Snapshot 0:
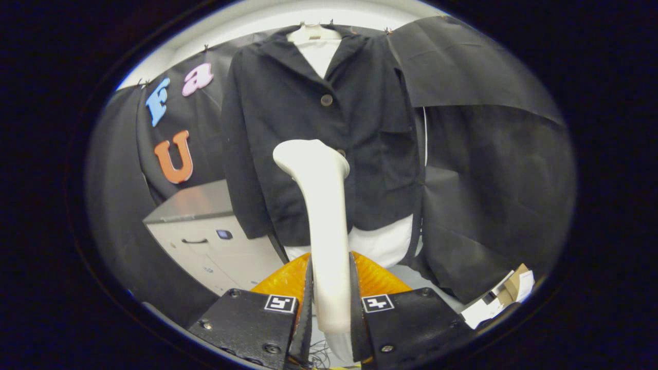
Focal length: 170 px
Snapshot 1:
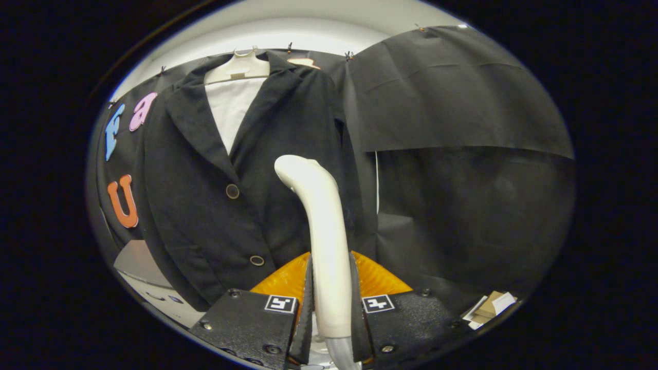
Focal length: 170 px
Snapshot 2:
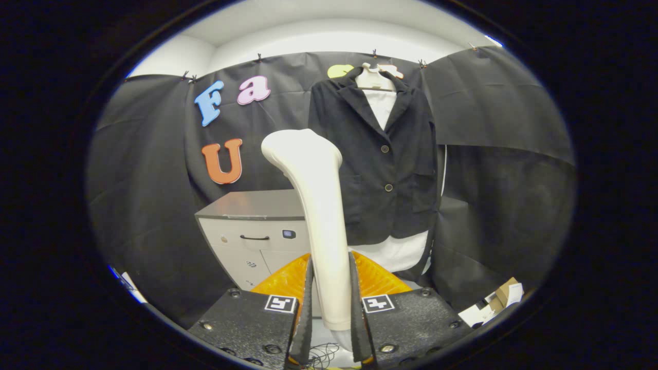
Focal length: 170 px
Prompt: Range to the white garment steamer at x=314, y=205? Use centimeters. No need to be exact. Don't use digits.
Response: Fourteen centimetres

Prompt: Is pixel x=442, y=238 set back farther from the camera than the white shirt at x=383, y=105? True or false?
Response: True

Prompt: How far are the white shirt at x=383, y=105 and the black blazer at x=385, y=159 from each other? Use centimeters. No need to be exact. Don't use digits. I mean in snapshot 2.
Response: Twenty centimetres

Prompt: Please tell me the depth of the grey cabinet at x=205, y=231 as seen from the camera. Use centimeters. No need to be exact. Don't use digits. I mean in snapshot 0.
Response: Thirty-one centimetres

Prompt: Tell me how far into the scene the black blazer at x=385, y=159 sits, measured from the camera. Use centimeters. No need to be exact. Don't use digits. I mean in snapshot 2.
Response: Forty-five centimetres

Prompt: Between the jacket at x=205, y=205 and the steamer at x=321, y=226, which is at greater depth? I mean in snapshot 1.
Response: The jacket

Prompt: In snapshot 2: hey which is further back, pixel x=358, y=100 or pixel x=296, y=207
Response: Pixel x=296, y=207

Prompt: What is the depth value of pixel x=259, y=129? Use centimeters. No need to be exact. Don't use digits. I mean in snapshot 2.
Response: Eighty centimetres

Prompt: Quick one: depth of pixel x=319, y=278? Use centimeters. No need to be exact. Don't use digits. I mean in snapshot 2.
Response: Eleven centimetres

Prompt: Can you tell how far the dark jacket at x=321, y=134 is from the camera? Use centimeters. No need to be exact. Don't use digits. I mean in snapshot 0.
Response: Twenty-eight centimetres

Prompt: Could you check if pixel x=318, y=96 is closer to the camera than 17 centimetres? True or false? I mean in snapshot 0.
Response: False

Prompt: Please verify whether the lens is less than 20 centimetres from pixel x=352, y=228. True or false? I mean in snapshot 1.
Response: False

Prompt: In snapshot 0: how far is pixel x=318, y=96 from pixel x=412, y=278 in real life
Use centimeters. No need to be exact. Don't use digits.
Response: One hundred forty-three centimetres

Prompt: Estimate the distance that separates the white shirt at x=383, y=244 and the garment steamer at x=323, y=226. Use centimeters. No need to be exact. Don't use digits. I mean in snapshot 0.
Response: Thirty-two centimetres

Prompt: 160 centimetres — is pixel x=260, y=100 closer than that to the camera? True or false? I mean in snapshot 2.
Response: True

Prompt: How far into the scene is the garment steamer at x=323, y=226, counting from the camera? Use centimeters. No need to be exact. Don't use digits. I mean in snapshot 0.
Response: Thirteen centimetres

